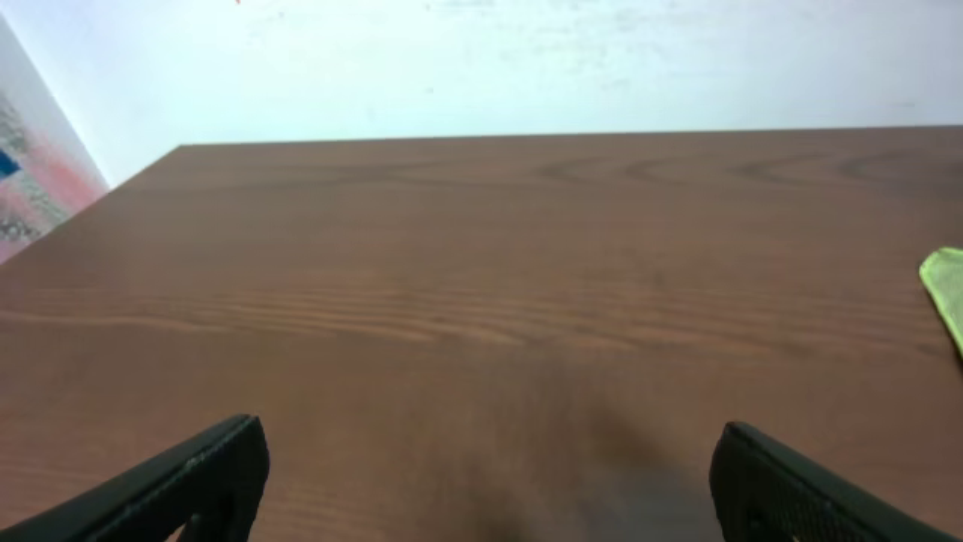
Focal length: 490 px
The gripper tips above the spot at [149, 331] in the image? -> No.
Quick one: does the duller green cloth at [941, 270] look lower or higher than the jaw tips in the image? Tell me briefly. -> In the image, the duller green cloth at [941, 270] appears higher than the jaw tips.
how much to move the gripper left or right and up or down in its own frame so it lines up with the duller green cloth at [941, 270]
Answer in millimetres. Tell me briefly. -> The gripper should go 325 mm right and 79 mm down.
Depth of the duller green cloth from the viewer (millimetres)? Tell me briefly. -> I'd say 345 mm.
